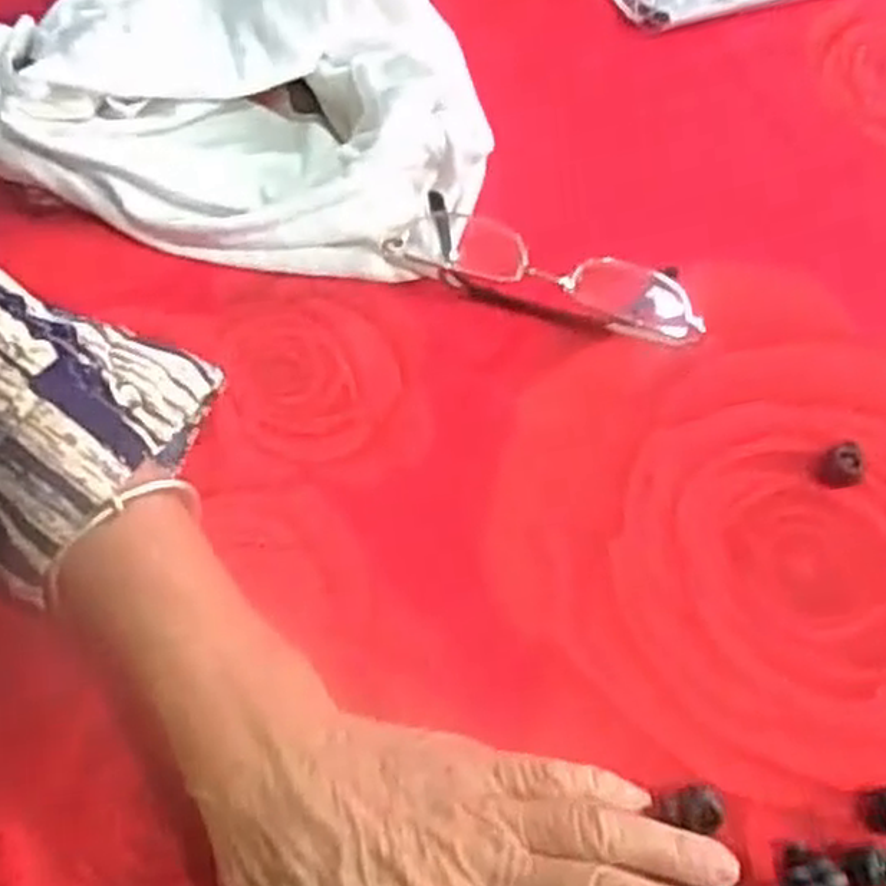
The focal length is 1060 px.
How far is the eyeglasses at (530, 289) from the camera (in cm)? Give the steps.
Endpoints: (406, 230), (704, 333)
Real size ~ 13.3 cm
Apparent size = sqrt((704 - 406)**2 + (333 - 230)**2) = 315 px
Depth = focal length * real size / apparent size = 1060 * 13.3 / 315 = 44.8 cm
